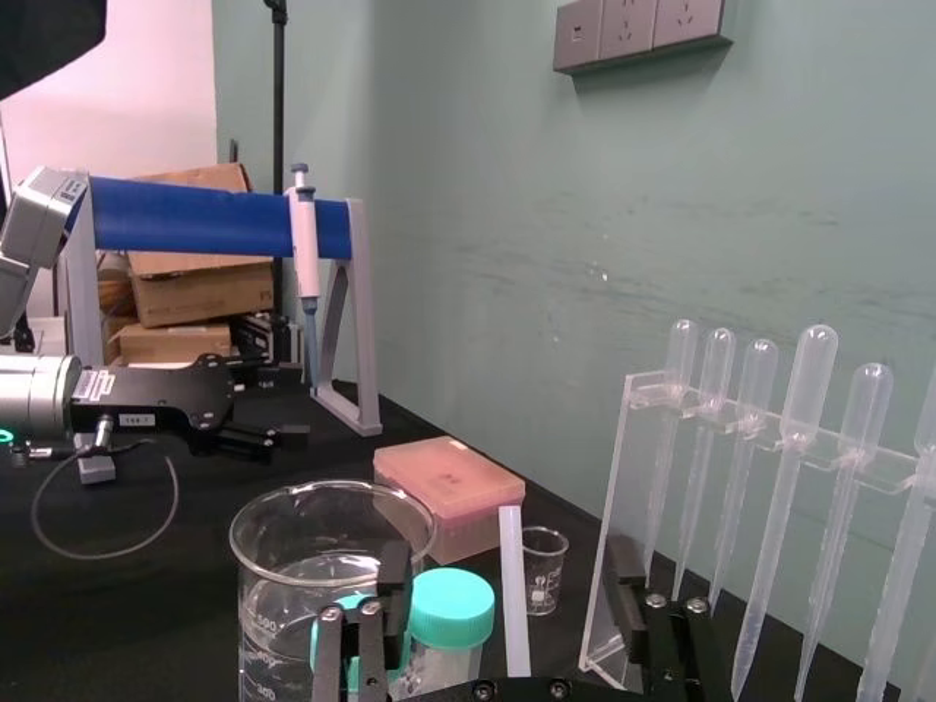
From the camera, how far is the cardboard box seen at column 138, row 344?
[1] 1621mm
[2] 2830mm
1
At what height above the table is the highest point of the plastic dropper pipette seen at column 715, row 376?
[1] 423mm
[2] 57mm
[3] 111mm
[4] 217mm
4
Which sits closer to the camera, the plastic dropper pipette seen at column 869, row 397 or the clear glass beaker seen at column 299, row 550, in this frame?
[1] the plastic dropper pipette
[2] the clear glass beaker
1
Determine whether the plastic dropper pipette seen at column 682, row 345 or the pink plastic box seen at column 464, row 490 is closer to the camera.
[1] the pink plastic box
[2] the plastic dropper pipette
2
